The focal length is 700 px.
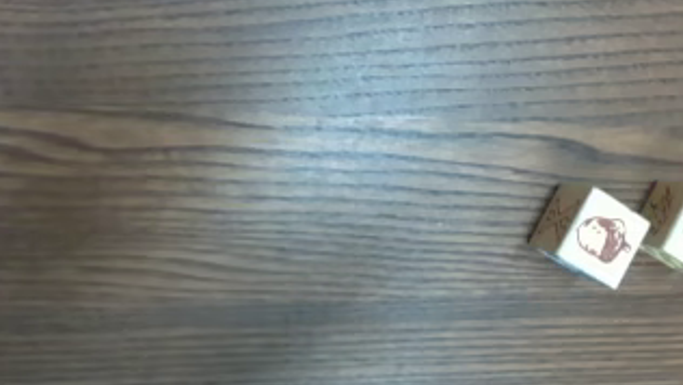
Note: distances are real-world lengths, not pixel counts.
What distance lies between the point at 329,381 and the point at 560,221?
112 mm

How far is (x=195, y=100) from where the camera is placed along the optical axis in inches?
10.56

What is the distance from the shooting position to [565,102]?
287mm

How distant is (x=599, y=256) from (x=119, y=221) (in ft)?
0.592

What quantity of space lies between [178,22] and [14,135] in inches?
2.73

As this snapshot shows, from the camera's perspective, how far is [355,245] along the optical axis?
279mm

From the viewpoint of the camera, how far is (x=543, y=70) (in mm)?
285

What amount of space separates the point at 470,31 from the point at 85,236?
6.52 inches

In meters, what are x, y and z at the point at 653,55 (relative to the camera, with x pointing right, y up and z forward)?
(0.135, 0.060, 0.291)

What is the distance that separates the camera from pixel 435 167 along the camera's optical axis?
0.924 ft

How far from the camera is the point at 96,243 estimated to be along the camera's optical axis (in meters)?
0.267

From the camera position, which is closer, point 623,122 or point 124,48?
point 124,48

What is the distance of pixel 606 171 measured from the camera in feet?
0.957

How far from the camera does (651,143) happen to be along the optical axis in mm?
293

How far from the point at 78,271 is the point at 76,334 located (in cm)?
2.3

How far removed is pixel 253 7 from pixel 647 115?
0.558ft

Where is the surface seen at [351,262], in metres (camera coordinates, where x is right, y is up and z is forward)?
(0.005, -0.028, 0.280)

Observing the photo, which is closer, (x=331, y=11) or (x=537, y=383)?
(x=331, y=11)

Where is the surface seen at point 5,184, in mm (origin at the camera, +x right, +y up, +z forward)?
(-117, 2, 262)

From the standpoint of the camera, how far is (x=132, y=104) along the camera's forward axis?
10.46 inches
